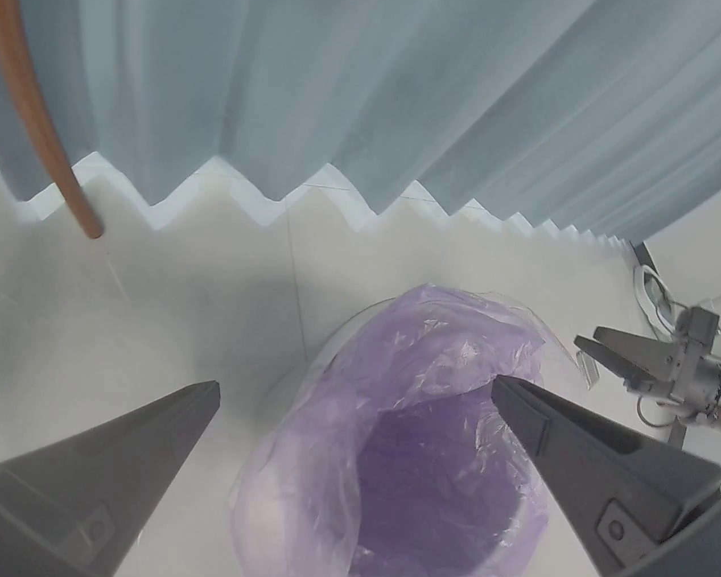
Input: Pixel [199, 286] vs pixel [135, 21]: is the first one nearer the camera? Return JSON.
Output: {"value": false}
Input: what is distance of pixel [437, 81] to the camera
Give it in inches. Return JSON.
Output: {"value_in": 12.1}
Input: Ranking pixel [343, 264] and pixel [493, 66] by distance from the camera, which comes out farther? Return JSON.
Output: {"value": "pixel [343, 264]"}
